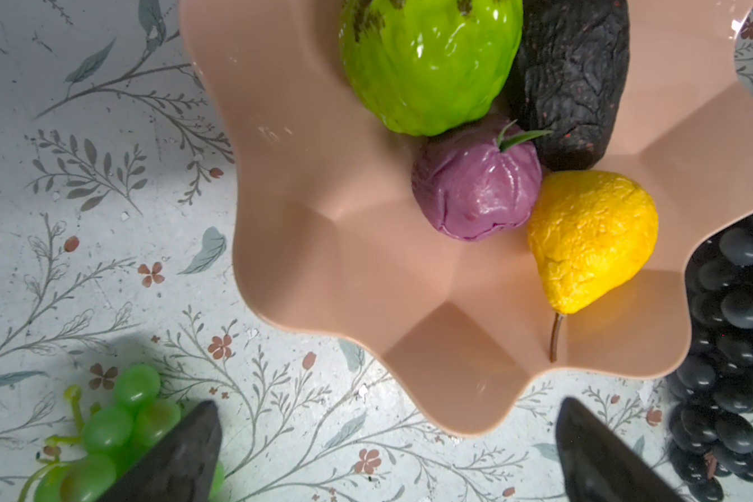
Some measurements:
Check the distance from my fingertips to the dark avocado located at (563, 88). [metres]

The dark avocado located at (563, 88) is located 0.140 m from the end effector's fingertips.

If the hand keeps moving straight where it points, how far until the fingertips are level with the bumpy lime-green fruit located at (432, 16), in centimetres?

Projected onto the approach axis, the distance from the fingertips to the bumpy lime-green fruit located at (432, 16) comes to 7.7 cm.

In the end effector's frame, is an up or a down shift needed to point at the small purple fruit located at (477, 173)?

For pointing at the small purple fruit located at (477, 173), the required vertical shift in the gripper's frame is up.

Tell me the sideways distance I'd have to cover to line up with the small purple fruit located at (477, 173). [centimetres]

Seen from the wrist camera, the small purple fruit located at (477, 173) is offset from the fingertips by 3.8 cm right.

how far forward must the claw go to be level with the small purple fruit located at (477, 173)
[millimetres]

The approach-axis offset between the TCP and the small purple fruit located at (477, 173) is 82 mm.

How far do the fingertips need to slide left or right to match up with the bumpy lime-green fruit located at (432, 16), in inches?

I need to move sideways to line up with the bumpy lime-green fruit located at (432, 16), and the move is 0.6 in right.

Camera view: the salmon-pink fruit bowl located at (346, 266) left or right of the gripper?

To reach the salmon-pink fruit bowl located at (346, 266), the hand has to go left.

